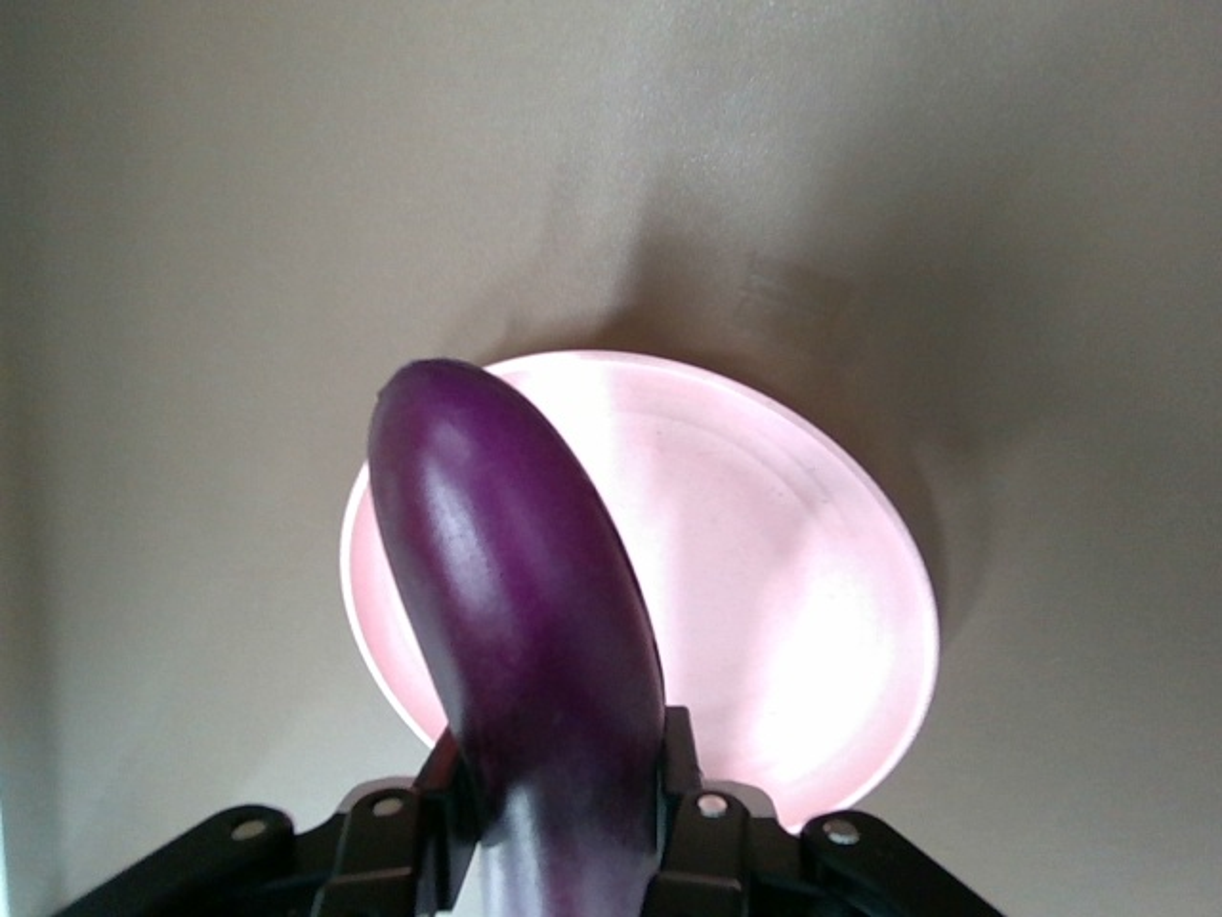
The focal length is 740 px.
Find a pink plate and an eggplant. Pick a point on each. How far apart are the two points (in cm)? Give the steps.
Pink plate: at (778, 564), depth ≈ 23.9 cm
Eggplant: at (516, 581), depth ≈ 10.7 cm
Gap in the image plane ≈ 6.8 cm
Depth gap = 23.9 - 10.7 = 13.2 cm
Total distance = √(gap in the image plane² + depth gap²) = √(6.8² + 13.2²) = 14.8 cm
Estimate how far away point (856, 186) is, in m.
0.193
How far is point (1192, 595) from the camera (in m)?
0.220
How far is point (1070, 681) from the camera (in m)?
0.242
